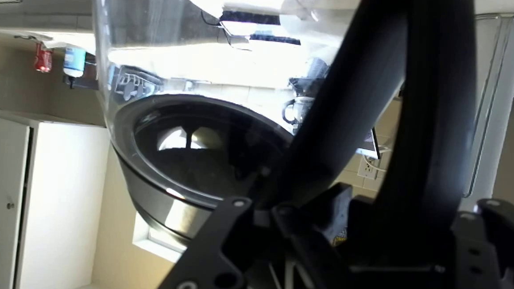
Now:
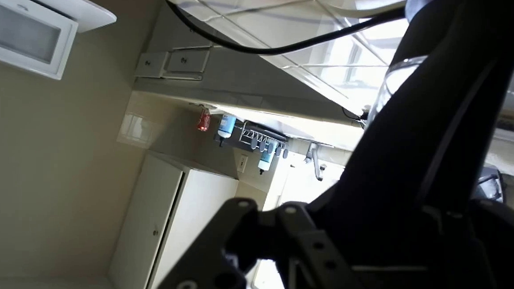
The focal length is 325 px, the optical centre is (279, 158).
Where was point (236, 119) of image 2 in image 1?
[86, 53]
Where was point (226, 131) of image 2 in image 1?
[75, 68]
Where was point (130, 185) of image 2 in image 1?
out of view
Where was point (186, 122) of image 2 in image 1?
[22, 65]
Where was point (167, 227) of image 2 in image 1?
[24, 197]
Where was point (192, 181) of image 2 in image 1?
[45, 137]
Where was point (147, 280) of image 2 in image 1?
[14, 262]
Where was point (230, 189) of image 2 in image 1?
[101, 140]
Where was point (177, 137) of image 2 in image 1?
[14, 87]
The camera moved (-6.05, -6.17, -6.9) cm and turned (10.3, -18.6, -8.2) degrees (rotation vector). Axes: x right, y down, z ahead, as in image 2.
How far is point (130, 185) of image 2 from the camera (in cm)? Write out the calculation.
Match in image 1: out of view, so can't triangulate
Depth by eye ~ 288.7 cm
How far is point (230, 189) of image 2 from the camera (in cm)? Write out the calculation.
Match in image 1: (101, 140)
Lens distortion: small
With the camera's turn undone = (101, 140) rotated by (-10.3, 18.6, 8.2) degrees = (221, 182)
Parallax in x = 221 - 230 = -9 px, too small to triangulate
Depth by eye ~ 256.8 cm
